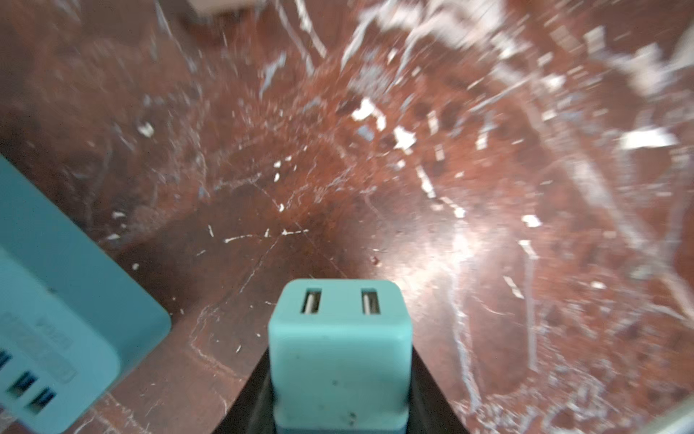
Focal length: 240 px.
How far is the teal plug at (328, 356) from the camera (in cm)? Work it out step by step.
Physical size: about 3.9 cm
Edge pixels: (269, 356), (411, 356)
Size in the image = 411 - 269 = 142 px
Distance = focal length * physical size / size in the image = 240 * 3.9 / 142 = 6.6 cm
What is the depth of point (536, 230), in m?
0.13
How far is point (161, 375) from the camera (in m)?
0.13
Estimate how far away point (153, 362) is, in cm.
13.2
